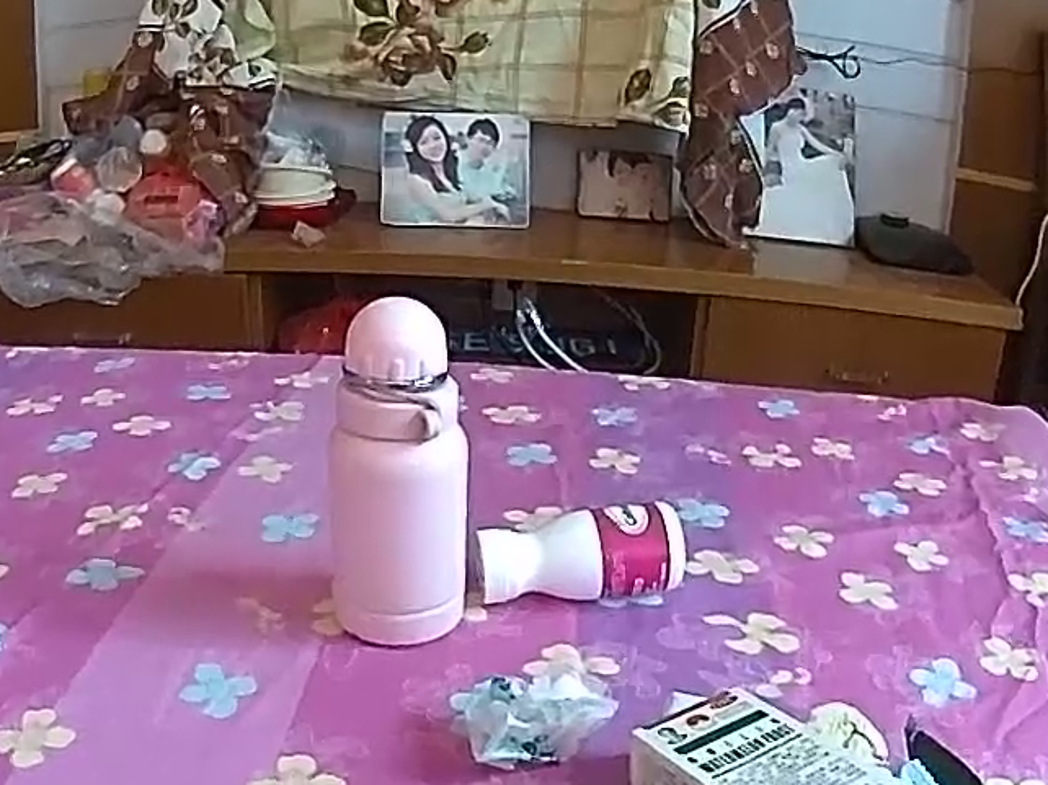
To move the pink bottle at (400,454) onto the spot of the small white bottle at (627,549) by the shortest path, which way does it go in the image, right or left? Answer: right
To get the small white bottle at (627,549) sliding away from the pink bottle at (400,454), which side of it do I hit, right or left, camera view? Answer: left
